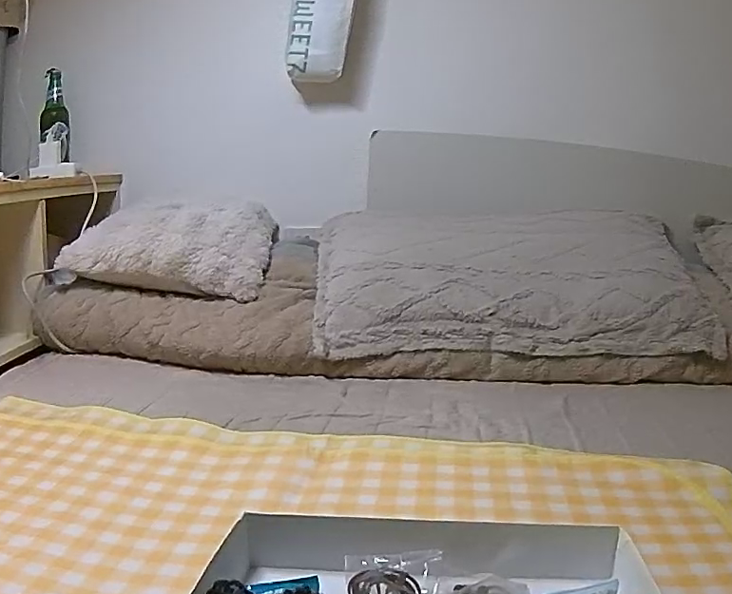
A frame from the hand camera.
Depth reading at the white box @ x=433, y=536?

approximately 21.6 in

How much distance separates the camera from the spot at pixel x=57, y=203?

approximately 52.4 in

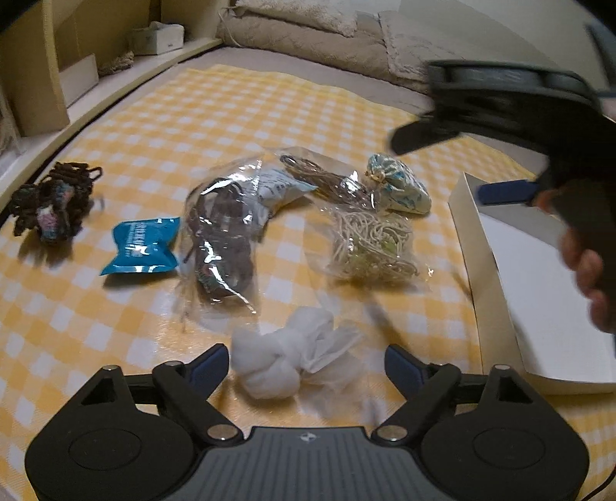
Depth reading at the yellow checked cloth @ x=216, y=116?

approximately 14.4 in

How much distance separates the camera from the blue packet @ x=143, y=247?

approximately 7.8 in

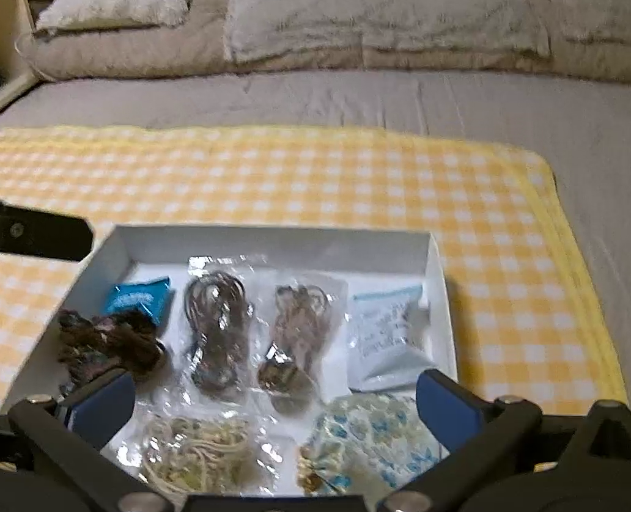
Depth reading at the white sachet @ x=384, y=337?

approximately 14.0 in

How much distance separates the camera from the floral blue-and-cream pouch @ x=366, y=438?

approximately 10.4 in

